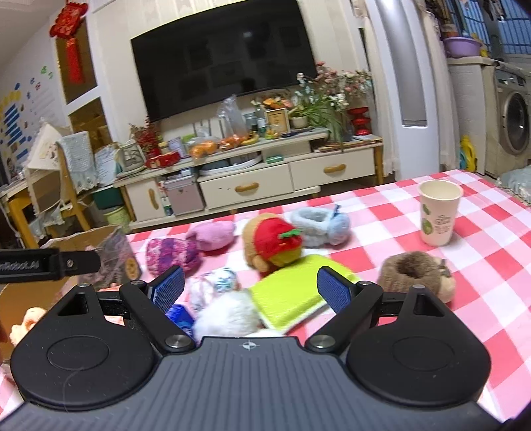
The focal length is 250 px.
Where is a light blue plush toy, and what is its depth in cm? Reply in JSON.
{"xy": [321, 226], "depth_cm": 33.4}
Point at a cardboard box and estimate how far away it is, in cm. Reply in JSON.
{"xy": [120, 268], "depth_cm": 34.1}
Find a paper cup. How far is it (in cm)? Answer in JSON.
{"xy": [434, 234], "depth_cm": 26.4}
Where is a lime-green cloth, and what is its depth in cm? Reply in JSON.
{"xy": [286, 297], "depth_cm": 25.5}
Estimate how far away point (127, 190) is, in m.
1.478
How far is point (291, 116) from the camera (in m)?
1.426
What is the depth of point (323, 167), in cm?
134.8
